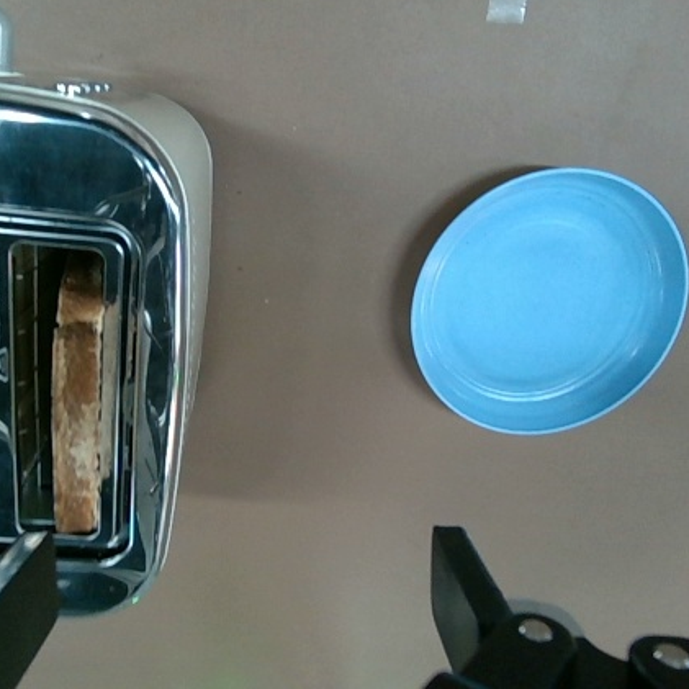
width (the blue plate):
19.5 centimetres
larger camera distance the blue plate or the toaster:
The blue plate
